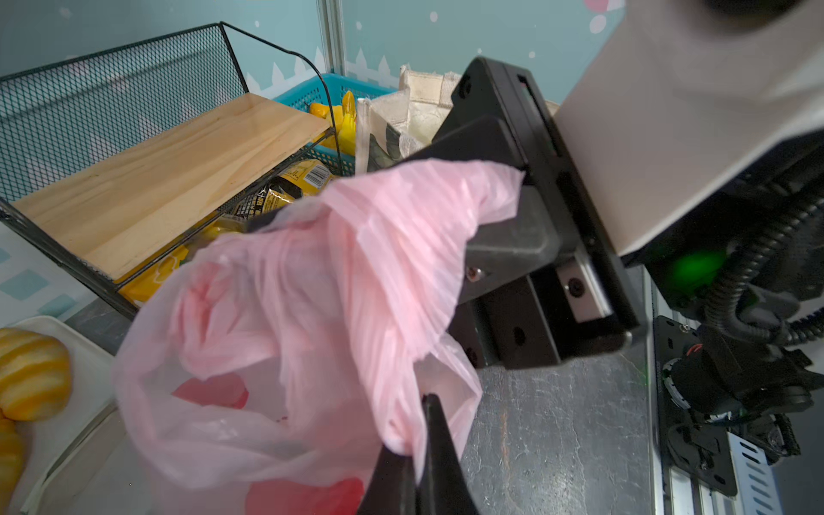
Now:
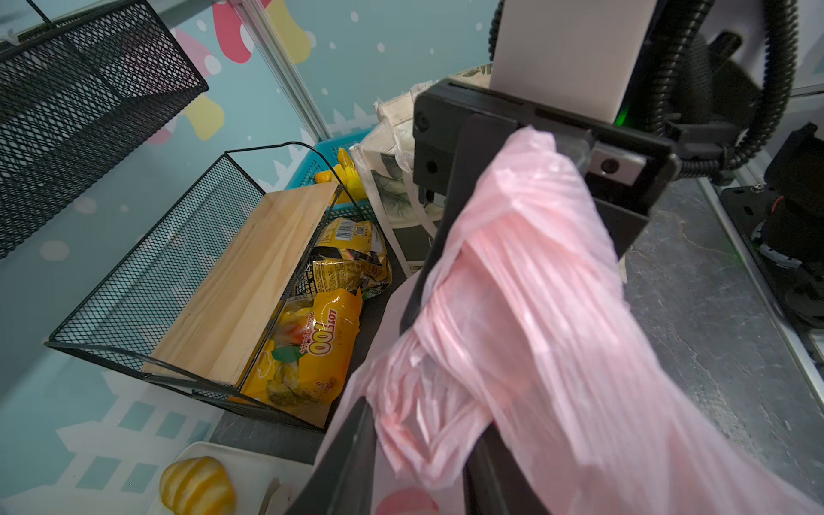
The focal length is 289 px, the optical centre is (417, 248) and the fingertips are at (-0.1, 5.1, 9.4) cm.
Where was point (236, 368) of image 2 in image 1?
[125, 262]
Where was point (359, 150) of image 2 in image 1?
[367, 107]
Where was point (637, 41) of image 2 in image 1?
[722, 175]
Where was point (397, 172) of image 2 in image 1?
[394, 152]
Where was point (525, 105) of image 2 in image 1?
[561, 159]
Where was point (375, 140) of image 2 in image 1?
[387, 106]
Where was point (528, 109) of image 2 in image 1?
[556, 165]
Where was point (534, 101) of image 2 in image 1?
[575, 166]
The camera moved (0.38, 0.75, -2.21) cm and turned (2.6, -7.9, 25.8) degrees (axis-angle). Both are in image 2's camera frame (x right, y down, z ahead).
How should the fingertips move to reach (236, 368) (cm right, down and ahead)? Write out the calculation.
Same point in image 1: (125, 262)
Lens distortion: small
Corrected for the turn = (125, 262) rotated by (-2.6, 7.9, -25.8) degrees = (225, 378)
Disparity in x = 225 - 236 = -11 px
Pixels from centre = 225 - 417 = -192 px
Depth = (focal length * move right - pixels from centre * move ahead) / disparity = (289 * 0.38 - (-192) * (-2.21)) / (-11) = (109.82 - 424.32) / (-11) = -314.5 / (-11) = 28.6 cm
Right of the camera ~ -18.0 cm
Down from the camera ~ 11.1 cm
Offset = (right, down, depth) - fingertips = (-18.0, 11.1, 28.6) - (-0.1, 5.1, 9.4) = (-17.9, 6.0, 19.2) cm
Is that point where the fingertips would close? no
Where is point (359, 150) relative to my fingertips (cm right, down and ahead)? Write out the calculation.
Same point in image 1: (367, 107)
Lens distortion: small
Corrected for the turn = (367, 107) rotated by (-2.6, 7.9, -25.8) degrees = (356, 151)
Disparity in x = 356 - 359 = -3 px, too small to triangulate
Estimated depth ~ 29.4 cm
Right of the camera ~ -5.9 cm
Down from the camera ~ -9.3 cm
Offset = (right, down, depth) - fingertips = (-5.9, -9.3, 29.4) - (-0.1, 5.1, 9.4) = (-5.8, -14.4, 20.0) cm
Is that point where the fingertips would close? no
